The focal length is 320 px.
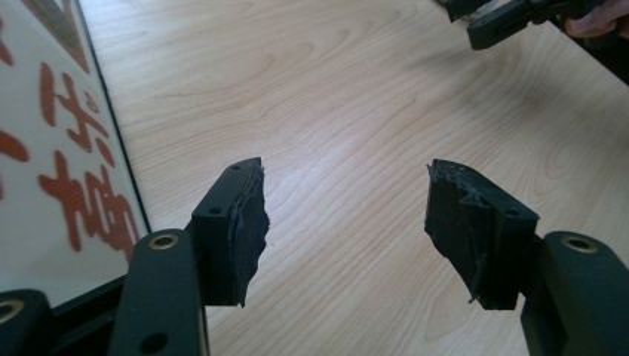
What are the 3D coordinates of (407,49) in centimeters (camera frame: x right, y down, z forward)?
(9.5, -12.8, 32.0)

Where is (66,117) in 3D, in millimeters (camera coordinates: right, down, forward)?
(-105, -25, 135)

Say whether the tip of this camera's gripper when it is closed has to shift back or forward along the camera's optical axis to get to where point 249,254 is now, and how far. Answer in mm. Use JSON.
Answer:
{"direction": "back", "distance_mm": 25}

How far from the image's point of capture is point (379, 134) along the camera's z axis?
0.254 m

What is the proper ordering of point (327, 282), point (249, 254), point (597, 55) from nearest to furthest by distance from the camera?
point (249, 254), point (327, 282), point (597, 55)

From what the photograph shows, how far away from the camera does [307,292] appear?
18.1 cm

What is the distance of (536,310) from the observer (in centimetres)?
6.7

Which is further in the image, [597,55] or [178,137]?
[597,55]

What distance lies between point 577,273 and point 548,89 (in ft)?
1.296

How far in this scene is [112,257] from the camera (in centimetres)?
12.1

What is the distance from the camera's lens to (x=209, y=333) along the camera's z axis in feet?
0.518

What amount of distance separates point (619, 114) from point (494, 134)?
216mm

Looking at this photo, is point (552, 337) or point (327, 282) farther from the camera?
point (327, 282)

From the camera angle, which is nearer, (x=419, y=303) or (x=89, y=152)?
(x=89, y=152)

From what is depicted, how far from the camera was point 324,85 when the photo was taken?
26.3cm

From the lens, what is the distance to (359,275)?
0.639 ft

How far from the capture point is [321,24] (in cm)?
30.0

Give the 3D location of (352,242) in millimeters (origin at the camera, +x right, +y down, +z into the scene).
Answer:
(25, 41, 203)

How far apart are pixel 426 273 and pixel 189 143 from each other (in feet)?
0.572

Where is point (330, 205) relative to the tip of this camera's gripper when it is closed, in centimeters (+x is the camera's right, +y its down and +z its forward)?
(0.1, 1.2, 9.9)

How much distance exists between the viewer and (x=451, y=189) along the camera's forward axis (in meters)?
0.090

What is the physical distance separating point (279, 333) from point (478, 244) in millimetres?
124

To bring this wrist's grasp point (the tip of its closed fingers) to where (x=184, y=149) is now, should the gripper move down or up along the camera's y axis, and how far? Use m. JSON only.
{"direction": "up", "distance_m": 0.025}

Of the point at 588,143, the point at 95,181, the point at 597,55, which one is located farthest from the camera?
the point at 597,55

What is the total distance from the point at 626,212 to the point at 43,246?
423 mm

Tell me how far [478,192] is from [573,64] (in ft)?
1.520

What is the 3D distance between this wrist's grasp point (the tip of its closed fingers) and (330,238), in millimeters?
93
